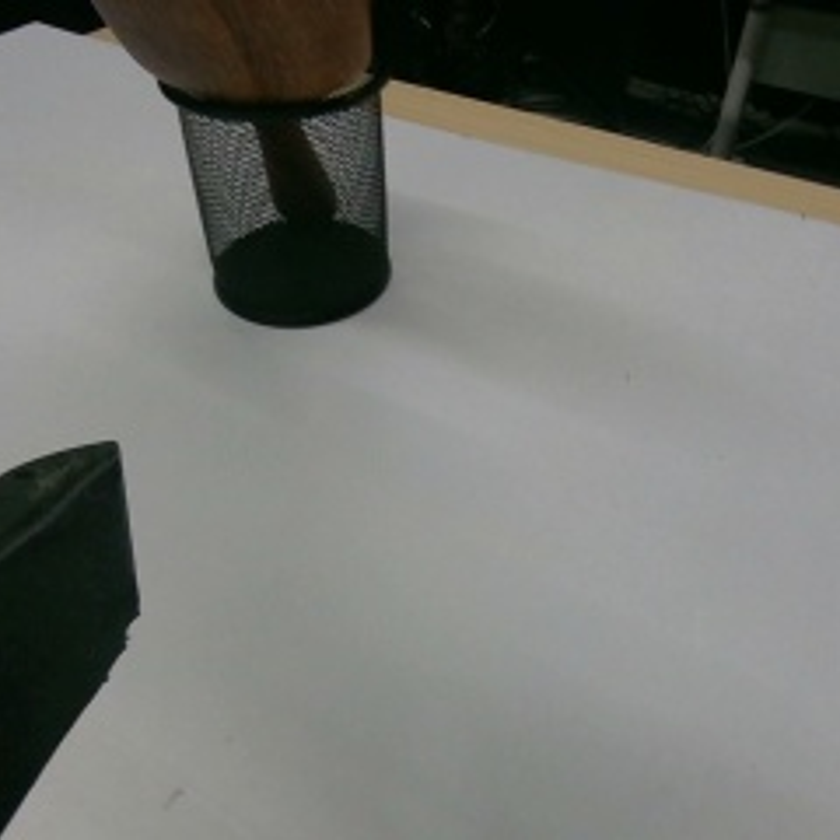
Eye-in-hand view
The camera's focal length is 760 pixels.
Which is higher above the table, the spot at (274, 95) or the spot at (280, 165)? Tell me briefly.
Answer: The spot at (274, 95) is higher.
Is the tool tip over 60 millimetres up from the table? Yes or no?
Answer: Yes.
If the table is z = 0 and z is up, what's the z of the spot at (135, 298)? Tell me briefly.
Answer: It's 0 millimetres up.
